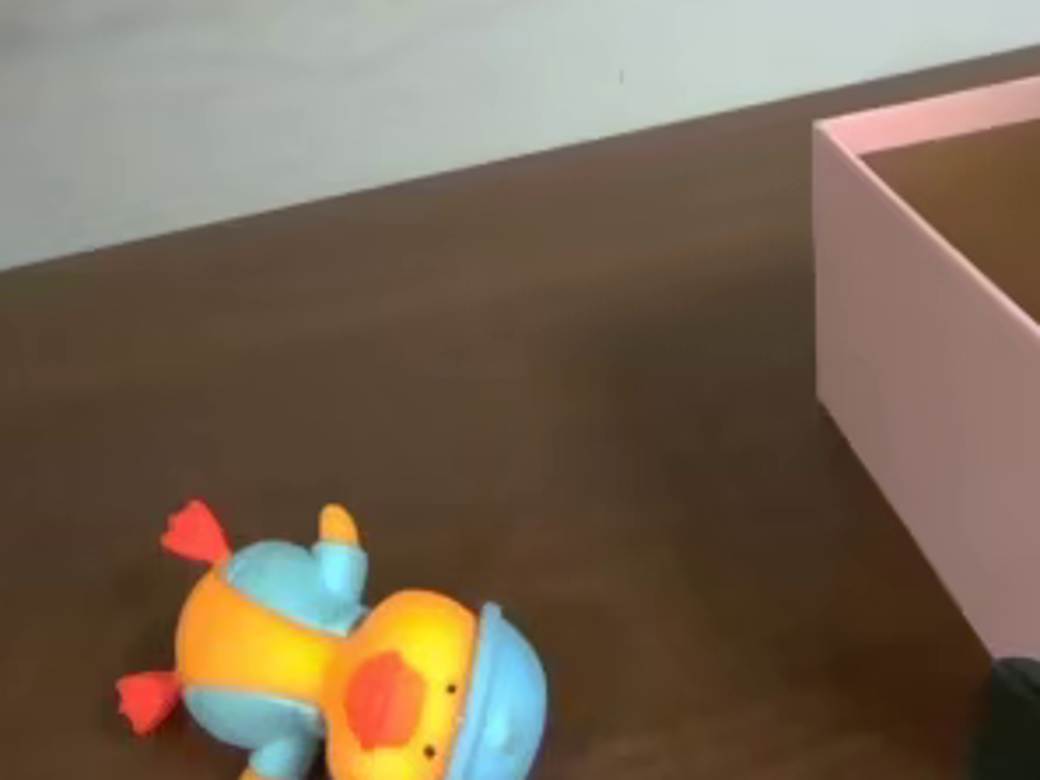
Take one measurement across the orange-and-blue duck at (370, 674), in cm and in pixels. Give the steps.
Real span ≈ 9.7 cm
Opposite edges: (179, 617), (542, 726)
Span in the image = √((542 − 179)² + (726 − 617)²) = 379 px
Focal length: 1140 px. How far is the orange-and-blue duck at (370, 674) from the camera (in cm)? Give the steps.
Distance from the camera = focal length × real span ÷ span in the image = 1140 × 9.7 ÷ 379 = 29.2 cm
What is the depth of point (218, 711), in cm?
28.3
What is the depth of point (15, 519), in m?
0.423
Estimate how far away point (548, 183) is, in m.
0.586
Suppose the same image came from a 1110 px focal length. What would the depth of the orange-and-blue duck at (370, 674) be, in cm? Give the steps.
Distance from the camera = focal length × real span ÷ span in the image = 1110 × 9.7 ÷ 379 = 28.4 cm
